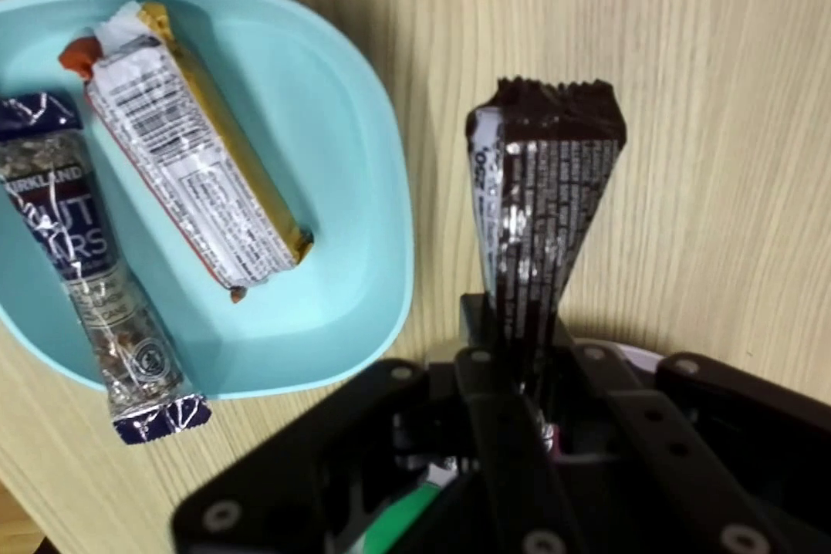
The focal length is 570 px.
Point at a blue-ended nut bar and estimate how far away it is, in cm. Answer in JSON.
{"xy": [86, 240], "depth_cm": 24.3}
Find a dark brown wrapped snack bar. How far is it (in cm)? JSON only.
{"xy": [545, 184], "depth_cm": 11.7}
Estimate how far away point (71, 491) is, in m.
0.368
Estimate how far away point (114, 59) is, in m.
0.197
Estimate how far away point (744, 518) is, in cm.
7.5
